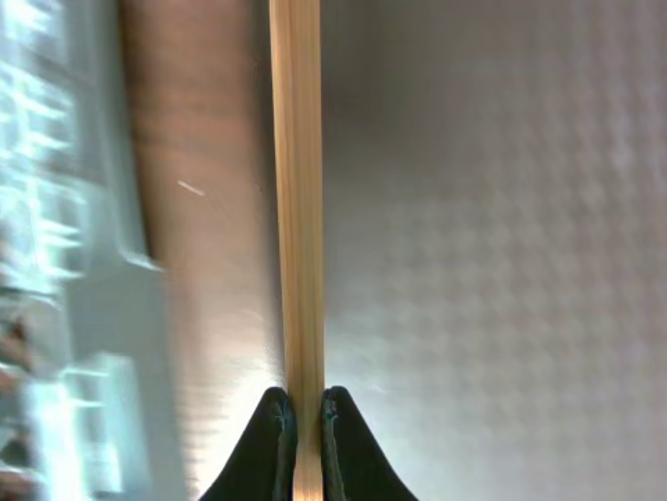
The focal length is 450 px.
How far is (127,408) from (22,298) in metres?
0.079

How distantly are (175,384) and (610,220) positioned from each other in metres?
0.246

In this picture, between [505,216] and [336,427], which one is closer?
[336,427]

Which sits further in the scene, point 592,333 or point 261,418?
point 592,333

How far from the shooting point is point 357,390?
0.240m

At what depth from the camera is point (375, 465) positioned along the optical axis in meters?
0.065

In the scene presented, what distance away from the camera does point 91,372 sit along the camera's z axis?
22.4 cm

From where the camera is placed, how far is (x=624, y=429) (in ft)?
0.826

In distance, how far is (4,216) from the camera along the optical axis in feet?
0.707

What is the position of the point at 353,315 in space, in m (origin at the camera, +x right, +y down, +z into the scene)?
(0.010, 0.034, 0.239)

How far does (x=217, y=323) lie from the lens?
235mm

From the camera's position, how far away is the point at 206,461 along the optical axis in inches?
9.27

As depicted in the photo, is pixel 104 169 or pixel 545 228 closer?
pixel 104 169

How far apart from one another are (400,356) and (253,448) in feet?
0.597

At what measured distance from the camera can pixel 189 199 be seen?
0.763 feet

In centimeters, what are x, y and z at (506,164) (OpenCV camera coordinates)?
(9.0, -4.5, 24.3)

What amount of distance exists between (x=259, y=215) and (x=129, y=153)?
0.247 ft

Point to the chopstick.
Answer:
(296, 209)
